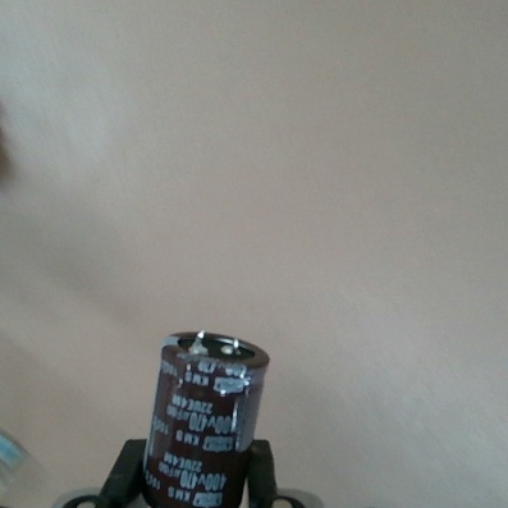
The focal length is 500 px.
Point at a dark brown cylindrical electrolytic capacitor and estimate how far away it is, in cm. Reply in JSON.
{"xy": [204, 428], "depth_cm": 12.5}
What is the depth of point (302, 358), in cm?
29.1
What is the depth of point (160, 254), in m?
0.28
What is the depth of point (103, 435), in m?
0.29
